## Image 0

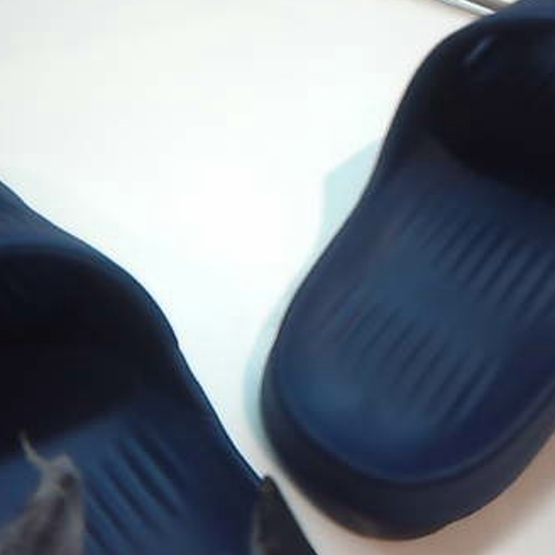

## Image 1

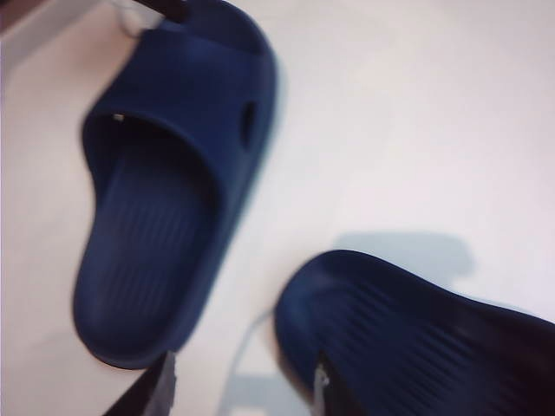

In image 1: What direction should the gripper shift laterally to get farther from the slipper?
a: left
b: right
b: right
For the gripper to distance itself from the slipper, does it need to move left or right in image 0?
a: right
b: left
b: left
